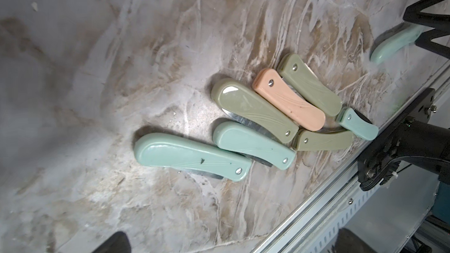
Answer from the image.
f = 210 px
Q1. Work out whether, in its camera frame, the gripper shifts up or down to point straight at the mint knife at pixel (160,149). Tell me briefly.
A1. Up from the camera's view.

Q2. how far ahead along the gripper direction is the mint knife at pixel (160,149)
No need to be exact. Tell me briefly.
A2. 0.05 metres or so.

Q3. need to line the fingers up with the mint knife at pixel (160,149), which way, left or right? Tell me briefly.
A3. The mint knife at pixel (160,149)? left.

